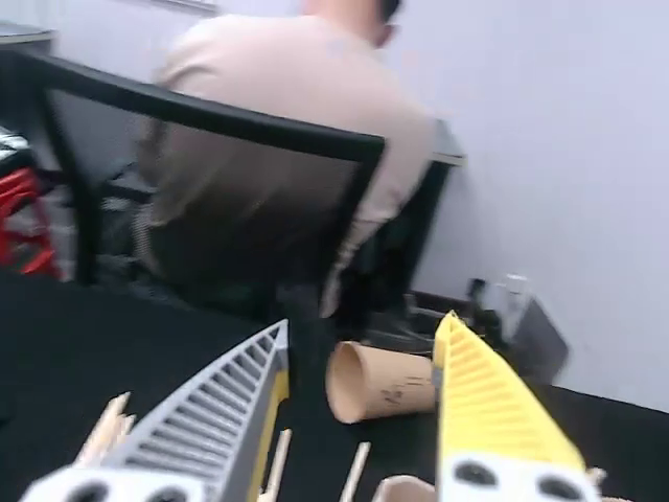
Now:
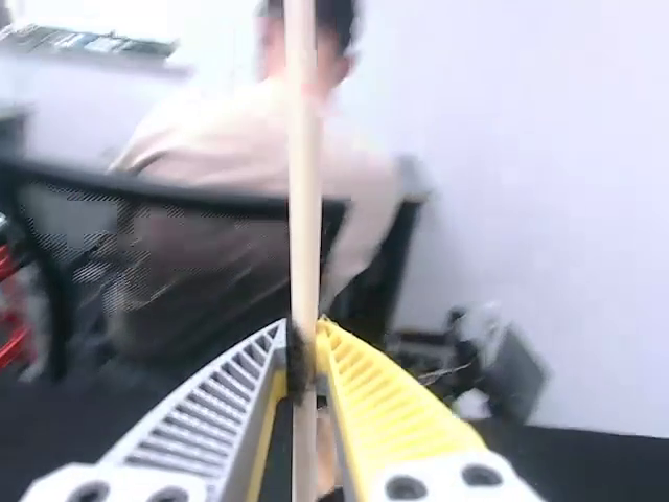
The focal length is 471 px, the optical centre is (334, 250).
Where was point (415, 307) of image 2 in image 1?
[437, 272]
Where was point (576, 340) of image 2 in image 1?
[604, 317]
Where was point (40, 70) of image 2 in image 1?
out of view
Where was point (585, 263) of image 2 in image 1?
[625, 238]
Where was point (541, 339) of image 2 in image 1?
[566, 314]
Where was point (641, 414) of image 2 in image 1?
[664, 397]
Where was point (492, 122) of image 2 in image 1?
[543, 85]
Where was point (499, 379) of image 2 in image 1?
[518, 349]
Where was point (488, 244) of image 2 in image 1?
[521, 214]
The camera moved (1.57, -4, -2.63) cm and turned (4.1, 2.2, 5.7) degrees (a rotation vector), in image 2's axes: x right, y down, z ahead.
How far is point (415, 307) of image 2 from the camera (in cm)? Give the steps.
In image 1: (437, 272)
Lens distortion: small
Corrected for the turn = (437, 272) rotated by (-4.1, -2.2, -5.7) degrees = (422, 296)
Parallax in y = 296 - 307 = -11 px
Pixels from centre = 296 - 250 = 46 px
Depth = (focal length × move down - pixels from centre × move ahead) / parallax = (471 × (-4) - 46 × (-2.63)) / (-11) = (-1884 - (-120.98)) / (-11) = -1763.02 / (-11) = 160.3 cm
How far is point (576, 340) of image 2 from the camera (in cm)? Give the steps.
In image 1: (604, 317)
Lens distortion: small
Corrected for the turn = (604, 317) rotated by (-4.1, -2.2, -5.7) degrees = (590, 324)
Parallax in y = 324 - 340 = -16 px
Pixels from centre = 324 - 250 = 74 px
Depth = (focal length × move down - pixels from centre × move ahead) / parallax = (471 × (-4) - 74 × (-2.63)) / (-16) = (-1884 - (-194.62)) / (-16) = -1689.38 / (-16) = 105.6 cm
